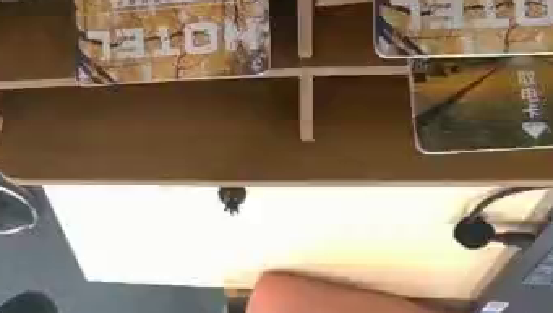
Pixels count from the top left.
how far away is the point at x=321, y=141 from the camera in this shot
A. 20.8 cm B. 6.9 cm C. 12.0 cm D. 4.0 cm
A
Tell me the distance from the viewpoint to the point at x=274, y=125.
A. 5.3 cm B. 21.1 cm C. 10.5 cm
B
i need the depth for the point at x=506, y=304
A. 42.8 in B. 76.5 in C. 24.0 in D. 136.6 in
C
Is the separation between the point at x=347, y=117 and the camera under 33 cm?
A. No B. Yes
B
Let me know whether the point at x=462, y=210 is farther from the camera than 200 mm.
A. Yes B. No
A
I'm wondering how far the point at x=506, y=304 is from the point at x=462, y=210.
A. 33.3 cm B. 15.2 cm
B
